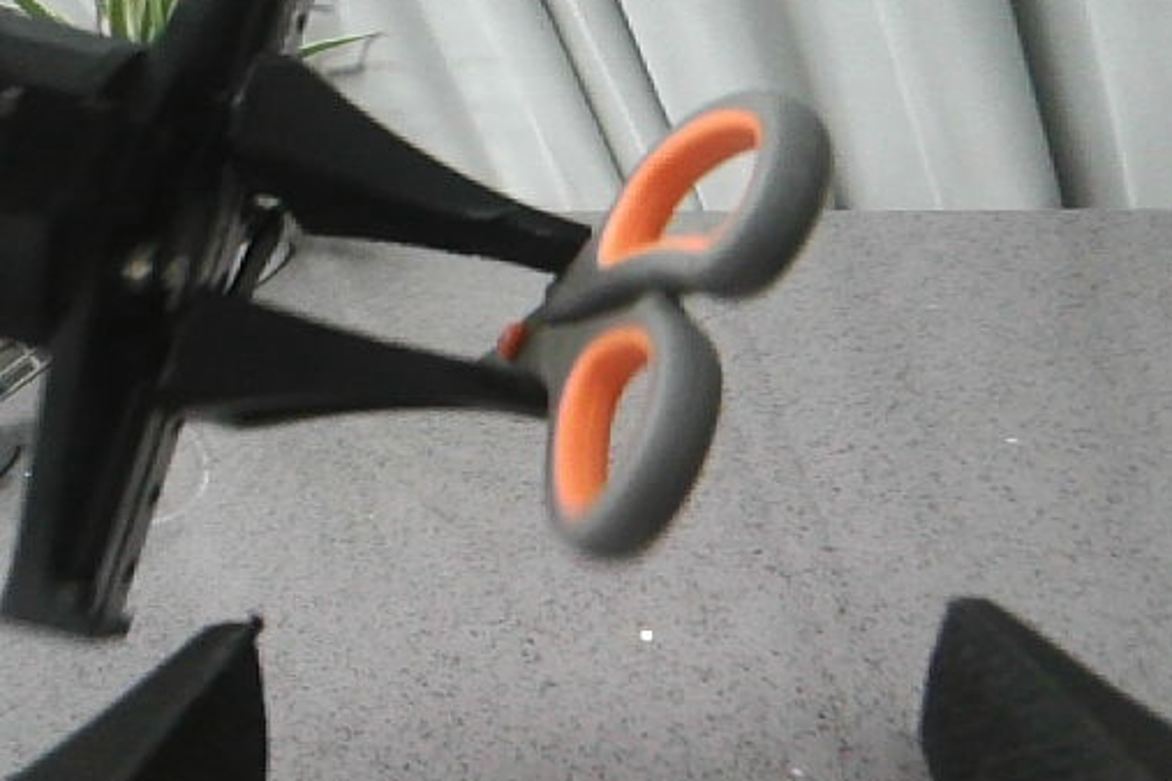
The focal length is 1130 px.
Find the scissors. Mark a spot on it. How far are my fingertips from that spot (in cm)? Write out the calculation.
Where the fingertips would meet: pixel (607, 691), depth ≈ 11.7 cm
Scissors: pixel (609, 322), depth ≈ 20.4 cm
Forward = object depth - fingertip depth = 20.4 - 11.7 = 8.7 cm
Right of the fingertips ≈ 0.1 cm
Down from the fingertips ≈ -4.3 cm
Distance = √(forward² + right² + down²) = √(8.7² + 0.1² + (-4.3)²) = 9.7 cm
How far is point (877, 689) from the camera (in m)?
0.434
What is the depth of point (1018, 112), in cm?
64.9
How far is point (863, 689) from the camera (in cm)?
43.7
